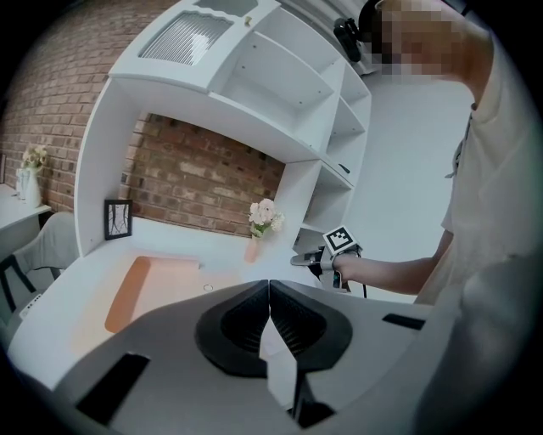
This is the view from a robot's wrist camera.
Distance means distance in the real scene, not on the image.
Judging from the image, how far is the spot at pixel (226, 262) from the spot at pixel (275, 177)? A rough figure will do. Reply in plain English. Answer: approx 518 mm
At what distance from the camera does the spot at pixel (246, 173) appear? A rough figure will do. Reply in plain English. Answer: Looks like 639 mm.
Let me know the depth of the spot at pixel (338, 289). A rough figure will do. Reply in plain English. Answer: Close to 253 mm.
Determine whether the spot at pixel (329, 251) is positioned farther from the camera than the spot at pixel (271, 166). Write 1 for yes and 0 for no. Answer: 0
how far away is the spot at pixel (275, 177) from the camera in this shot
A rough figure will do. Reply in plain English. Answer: 716 mm, roughly.
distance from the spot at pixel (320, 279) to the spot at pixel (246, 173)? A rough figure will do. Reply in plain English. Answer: Somewhere around 573 mm.
